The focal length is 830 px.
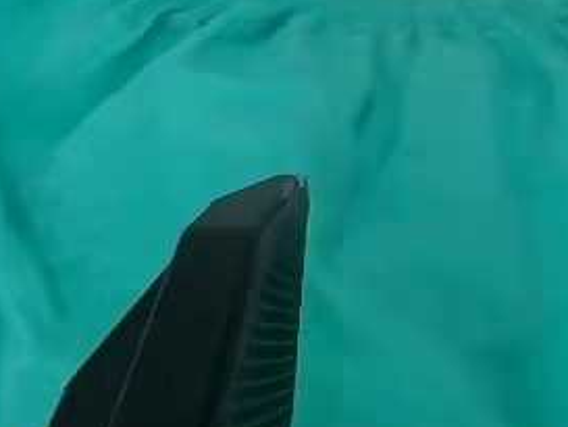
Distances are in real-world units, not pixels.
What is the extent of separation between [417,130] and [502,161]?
0.028m

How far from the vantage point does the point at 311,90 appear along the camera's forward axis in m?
0.260

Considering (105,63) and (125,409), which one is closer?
(125,409)

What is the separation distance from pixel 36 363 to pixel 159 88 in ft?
0.302

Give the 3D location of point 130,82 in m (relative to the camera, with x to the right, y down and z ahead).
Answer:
(-0.050, -0.044, 0.280)

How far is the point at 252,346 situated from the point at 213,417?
0.39 inches

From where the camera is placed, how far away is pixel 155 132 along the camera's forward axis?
26.7 cm

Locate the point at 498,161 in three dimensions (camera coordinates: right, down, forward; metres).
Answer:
(0.063, -0.015, 0.235)

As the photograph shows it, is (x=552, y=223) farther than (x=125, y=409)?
Yes

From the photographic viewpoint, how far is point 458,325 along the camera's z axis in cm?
21.1

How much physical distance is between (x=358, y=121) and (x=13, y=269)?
0.353 feet

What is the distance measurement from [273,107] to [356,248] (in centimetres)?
5.8

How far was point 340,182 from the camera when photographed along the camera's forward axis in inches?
9.40

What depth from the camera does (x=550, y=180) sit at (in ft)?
0.767

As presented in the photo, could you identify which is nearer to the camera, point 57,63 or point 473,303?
point 473,303

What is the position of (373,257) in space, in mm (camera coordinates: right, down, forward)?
(24, 12, 224)

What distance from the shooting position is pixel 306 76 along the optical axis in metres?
0.264

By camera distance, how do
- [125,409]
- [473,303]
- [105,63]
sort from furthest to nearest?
[105,63]
[473,303]
[125,409]

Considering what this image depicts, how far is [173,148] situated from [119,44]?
0.067 meters

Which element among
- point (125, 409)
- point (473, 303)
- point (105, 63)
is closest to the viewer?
point (125, 409)

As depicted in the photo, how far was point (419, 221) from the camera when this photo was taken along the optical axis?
22.8cm

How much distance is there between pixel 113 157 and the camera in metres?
0.269

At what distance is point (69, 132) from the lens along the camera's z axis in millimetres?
291
